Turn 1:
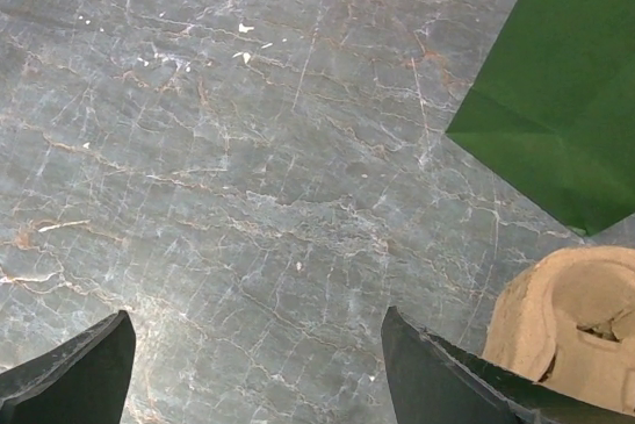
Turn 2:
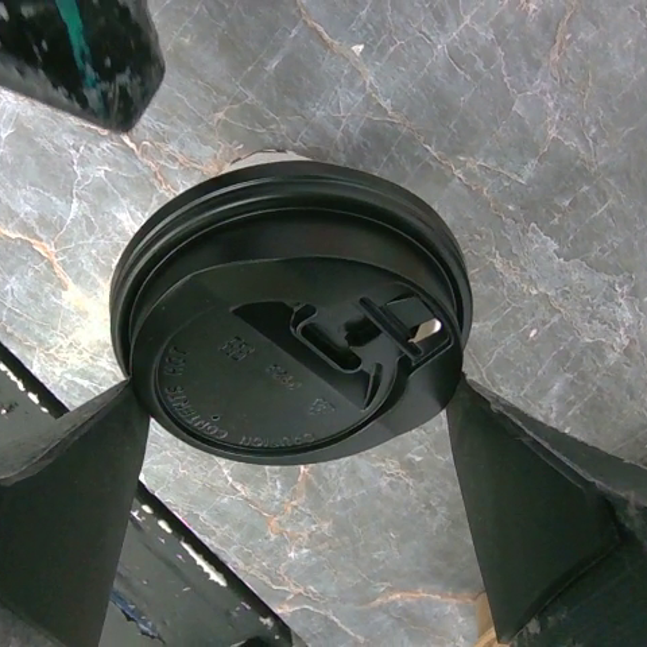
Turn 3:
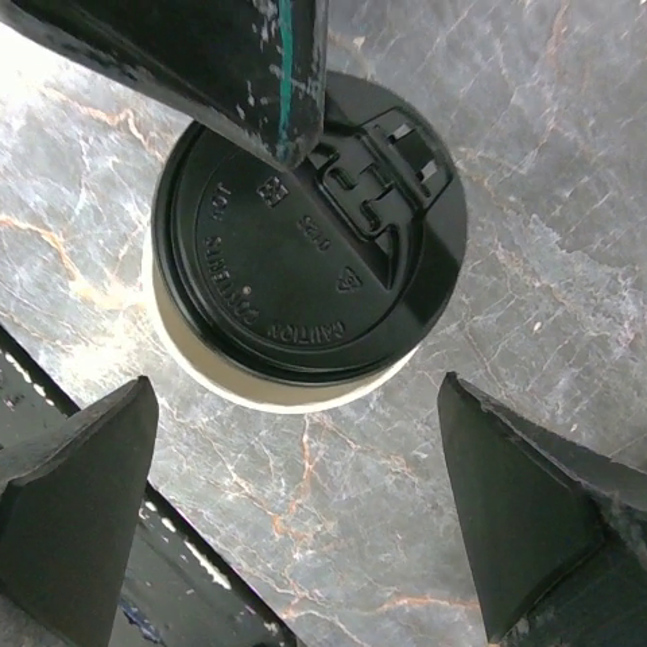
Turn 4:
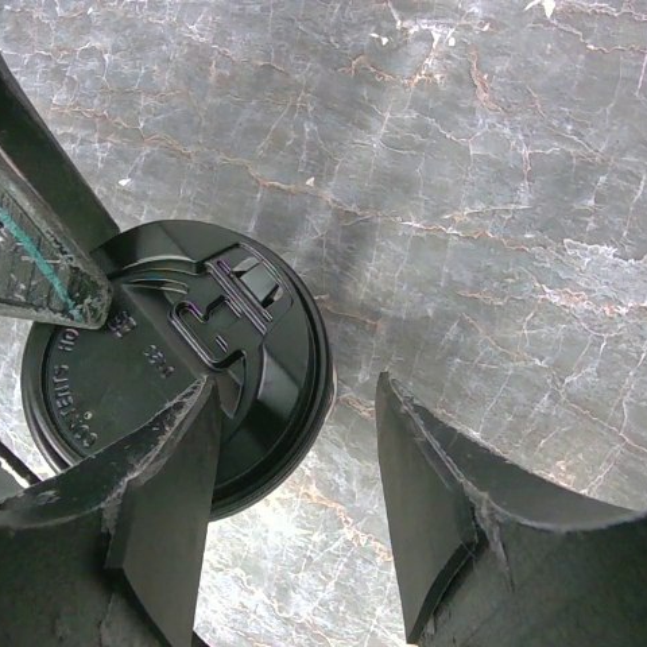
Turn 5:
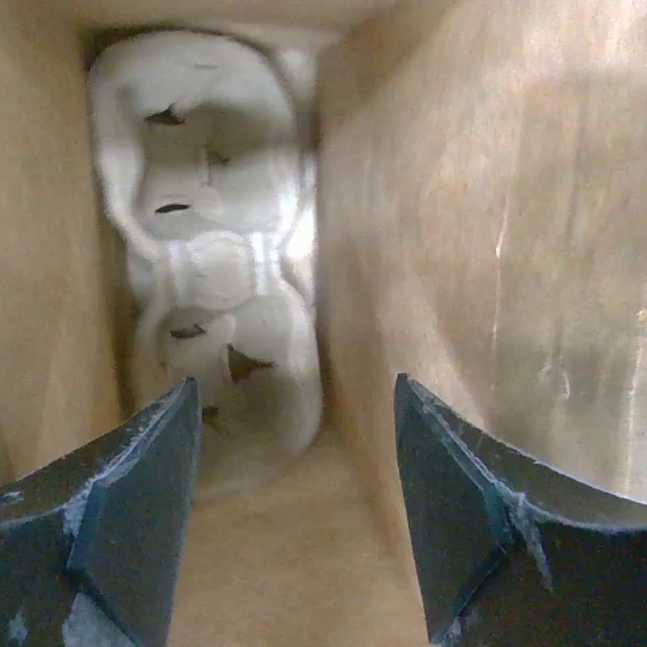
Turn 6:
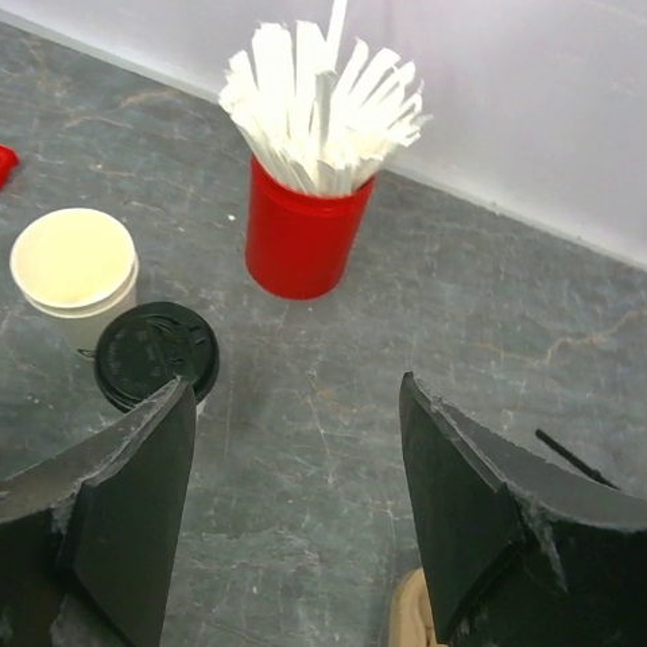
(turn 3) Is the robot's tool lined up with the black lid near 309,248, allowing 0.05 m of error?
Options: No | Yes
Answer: Yes
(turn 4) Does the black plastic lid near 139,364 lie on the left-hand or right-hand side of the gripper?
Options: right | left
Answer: left
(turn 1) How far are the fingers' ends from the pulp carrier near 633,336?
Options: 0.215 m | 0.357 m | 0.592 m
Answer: 0.215 m
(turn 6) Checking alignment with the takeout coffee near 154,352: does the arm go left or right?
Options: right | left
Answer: left
